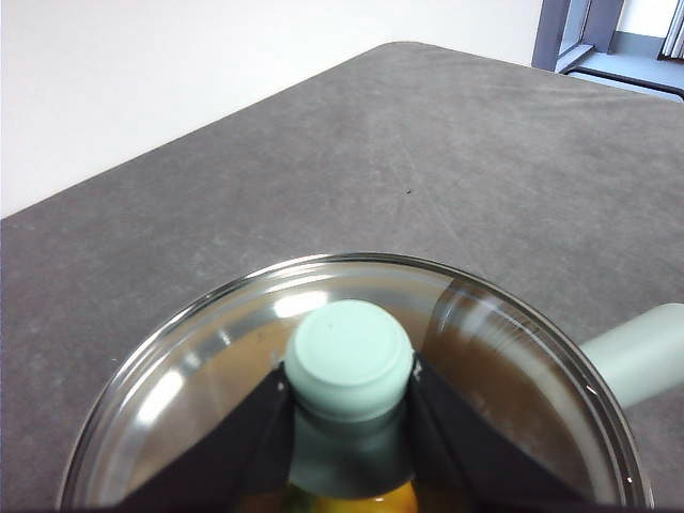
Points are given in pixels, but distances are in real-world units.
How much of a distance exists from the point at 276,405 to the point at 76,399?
11.42 inches

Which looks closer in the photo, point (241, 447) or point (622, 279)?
point (241, 447)

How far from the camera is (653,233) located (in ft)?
1.394

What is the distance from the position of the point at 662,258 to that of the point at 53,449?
465 millimetres

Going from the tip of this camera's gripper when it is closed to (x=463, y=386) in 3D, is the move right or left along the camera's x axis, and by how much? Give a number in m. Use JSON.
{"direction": "right", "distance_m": 0.039}

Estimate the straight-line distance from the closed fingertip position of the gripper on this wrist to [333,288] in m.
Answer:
0.072

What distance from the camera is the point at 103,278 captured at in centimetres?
41.2

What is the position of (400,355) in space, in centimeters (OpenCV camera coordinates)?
(1.1, 2.1, 10.4)

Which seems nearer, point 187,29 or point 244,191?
point 244,191

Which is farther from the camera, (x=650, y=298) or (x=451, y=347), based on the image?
(x=650, y=298)

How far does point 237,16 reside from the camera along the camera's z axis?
0.583 metres

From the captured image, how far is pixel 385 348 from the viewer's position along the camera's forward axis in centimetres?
10.4

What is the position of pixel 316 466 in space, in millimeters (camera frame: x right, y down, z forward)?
(-8, 48, 112)

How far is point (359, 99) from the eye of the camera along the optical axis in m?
0.652

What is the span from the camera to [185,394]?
171 millimetres

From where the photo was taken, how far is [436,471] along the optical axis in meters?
0.086

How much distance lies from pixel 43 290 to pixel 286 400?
0.389 m

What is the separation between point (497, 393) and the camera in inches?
6.61

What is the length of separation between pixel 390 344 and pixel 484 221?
0.366m

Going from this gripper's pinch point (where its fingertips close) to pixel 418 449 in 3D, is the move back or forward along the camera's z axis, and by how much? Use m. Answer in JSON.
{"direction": "back", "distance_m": 0.025}

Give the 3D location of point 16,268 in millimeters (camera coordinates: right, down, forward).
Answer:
(-293, 10, 429)

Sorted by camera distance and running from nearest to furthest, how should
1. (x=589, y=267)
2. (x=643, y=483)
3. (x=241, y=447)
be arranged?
(x=241, y=447) < (x=643, y=483) < (x=589, y=267)

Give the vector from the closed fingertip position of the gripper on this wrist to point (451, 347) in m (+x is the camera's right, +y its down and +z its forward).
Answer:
(0.036, 0.004, 0.055)

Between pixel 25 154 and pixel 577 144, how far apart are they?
0.573m

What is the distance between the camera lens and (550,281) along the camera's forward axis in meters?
0.388

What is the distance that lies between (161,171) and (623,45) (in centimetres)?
303.6

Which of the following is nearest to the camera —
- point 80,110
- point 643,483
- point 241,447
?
point 241,447
